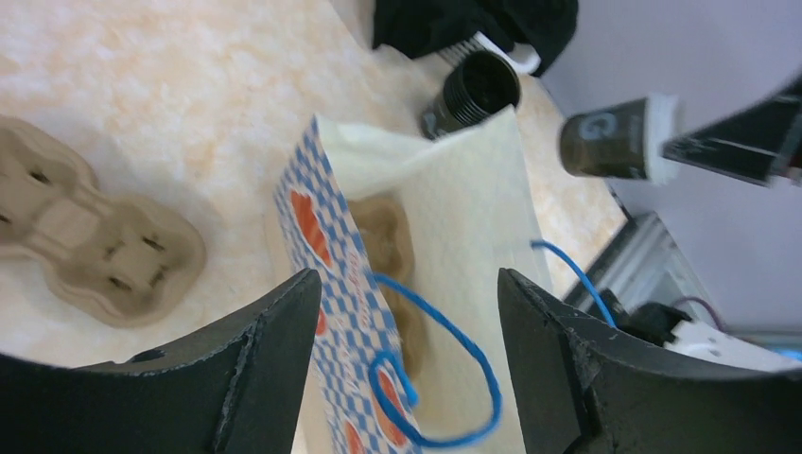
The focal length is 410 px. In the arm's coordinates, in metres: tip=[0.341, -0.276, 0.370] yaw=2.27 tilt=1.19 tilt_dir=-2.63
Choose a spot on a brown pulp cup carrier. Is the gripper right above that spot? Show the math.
Brown pulp cup carrier: pixel (118, 250)
Where the gripper would land: (277, 322)
Offset right in the image ≈ -0.156 m
Offset up in the image ≈ 0.061 m
Image right, in the arm's axes = (cos(yaw), sin(yaw)) = (cos(2.27), sin(2.27)) = (-0.644, 0.765)
Image up, in the arm's axes = (-sin(yaw), cos(yaw)) = (-0.765, -0.644)
Move = offset right * image right + offset up * image up = -0.156 * (-0.644, 0.765) + 0.061 * (-0.765, -0.644) = (0.054, -0.159) m
New position = tip + move = (0.341, -0.276) + (0.054, -0.159) = (0.395, -0.435) m
Length of the move = sqrt(0.054^2 + (-0.159)^2) = 0.168 m
Lined up (within 0.02 m)? 0.168 >= 0.02, so no
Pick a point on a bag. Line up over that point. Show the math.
Bag: pixel (455, 177)
Where the gripper would land: (277, 322)
Offset right in the image ≈ 0.117 m
Offset up in the image ≈ 0.121 m
Image right, in the arm's axes = (cos(yaw), sin(yaw)) = (cos(2.27), sin(2.27)) = (-0.644, 0.765)
Image up, in the arm's axes = (-sin(yaw), cos(yaw)) = (-0.765, -0.644)
Move = offset right * image right + offset up * image up = 0.117 * (-0.644, 0.765) + 0.121 * (-0.765, -0.644) = (-0.168, 0.012) m
New position = tip + move = (0.341, -0.276) + (-0.168, 0.012) = (0.173, -0.264) m
Length of the move = sqrt((-0.168)^2 + 0.012^2) = 0.168 m
Already lined up (within 0.02 m)? 0.168 >= 0.02, so no
